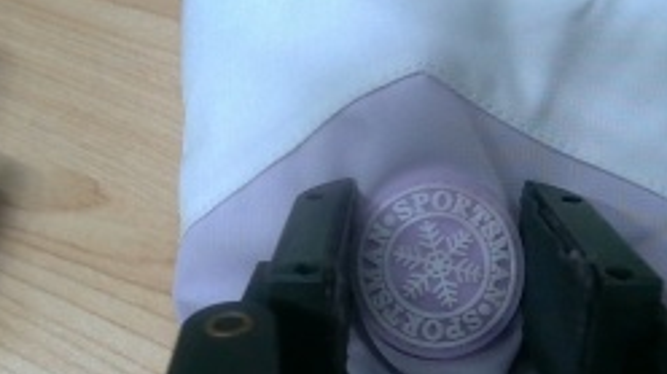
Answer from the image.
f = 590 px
1. Where the round snowflake badge seen at (439,251) currently is, that's where the glove seen at (445,30) should go; what's the move in the camera's left/right, up/down and forward/back directions?
0.1 inches to the left, then 1.5 inches down, then 0.6 inches back
2. Is the round snowflake badge narrow enough to fit between gripper fingers opened all the way to 2 inches?
Yes
